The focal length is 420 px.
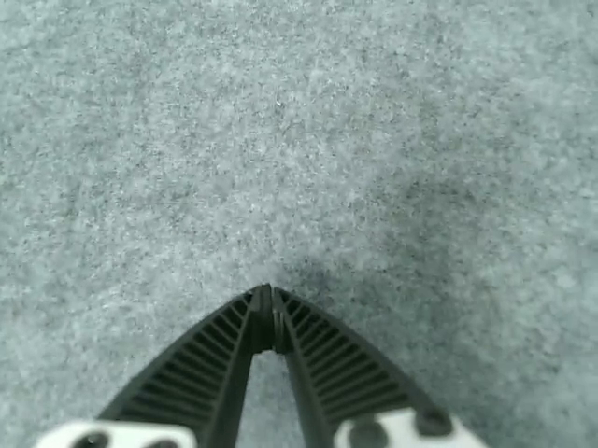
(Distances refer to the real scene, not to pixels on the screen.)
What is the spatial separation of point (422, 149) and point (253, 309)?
9.8 centimetres

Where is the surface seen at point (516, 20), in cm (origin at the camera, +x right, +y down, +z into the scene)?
(9.8, -9.2, 18.8)

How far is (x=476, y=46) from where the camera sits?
0.18 metres

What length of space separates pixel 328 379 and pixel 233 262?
0.08 meters

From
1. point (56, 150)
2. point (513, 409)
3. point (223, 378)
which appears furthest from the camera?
point (56, 150)

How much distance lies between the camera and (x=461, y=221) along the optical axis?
16.3cm

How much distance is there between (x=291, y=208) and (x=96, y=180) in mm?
79

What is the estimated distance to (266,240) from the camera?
162mm

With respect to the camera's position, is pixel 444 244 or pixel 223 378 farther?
pixel 444 244

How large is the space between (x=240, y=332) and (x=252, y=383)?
1.87 inches

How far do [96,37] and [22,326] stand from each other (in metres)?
0.13

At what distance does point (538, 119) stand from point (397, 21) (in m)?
0.07

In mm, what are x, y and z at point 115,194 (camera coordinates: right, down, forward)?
(-73, -12, 168)

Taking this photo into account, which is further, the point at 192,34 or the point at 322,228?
the point at 192,34

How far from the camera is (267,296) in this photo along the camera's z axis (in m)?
0.13

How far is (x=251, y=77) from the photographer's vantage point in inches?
7.18

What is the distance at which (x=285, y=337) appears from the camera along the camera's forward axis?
115mm

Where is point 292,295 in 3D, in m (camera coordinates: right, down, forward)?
(-0.001, 0.021, 0.125)

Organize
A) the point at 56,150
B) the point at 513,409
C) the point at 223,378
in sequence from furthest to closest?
the point at 56,150, the point at 513,409, the point at 223,378

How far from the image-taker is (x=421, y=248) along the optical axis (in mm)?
160

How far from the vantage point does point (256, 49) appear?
187 millimetres

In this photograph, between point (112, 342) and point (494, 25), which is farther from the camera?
point (494, 25)

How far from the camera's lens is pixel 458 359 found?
149 millimetres
